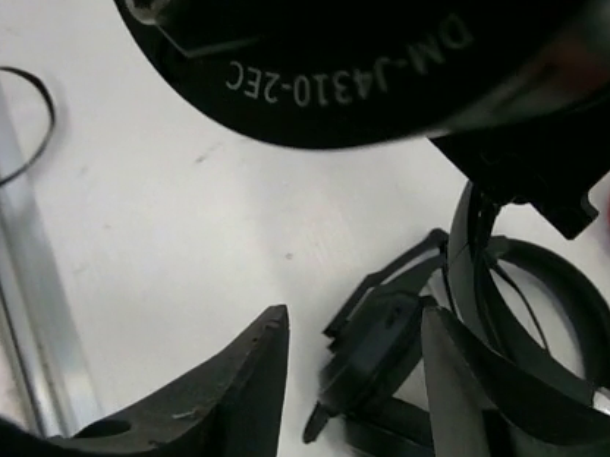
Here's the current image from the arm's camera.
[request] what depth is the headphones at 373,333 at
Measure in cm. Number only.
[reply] 32.7
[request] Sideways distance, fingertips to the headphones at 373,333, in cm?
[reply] right: 1.1
